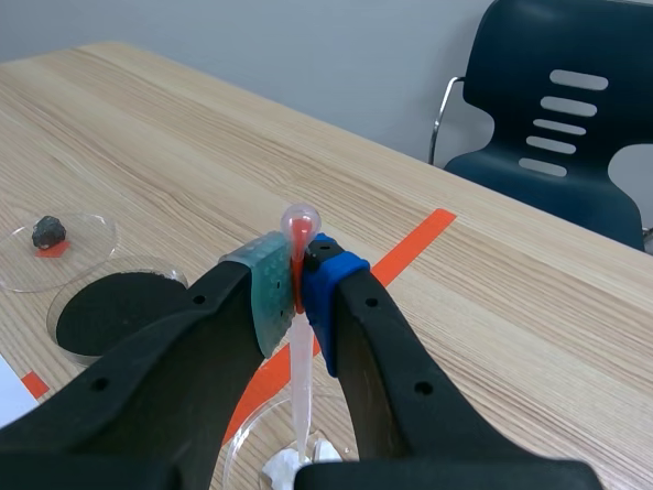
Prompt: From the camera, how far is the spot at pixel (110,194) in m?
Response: 0.406 m

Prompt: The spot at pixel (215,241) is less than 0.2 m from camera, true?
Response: No

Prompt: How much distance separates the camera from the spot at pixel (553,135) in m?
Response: 0.929 m

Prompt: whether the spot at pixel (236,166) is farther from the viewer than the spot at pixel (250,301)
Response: Yes

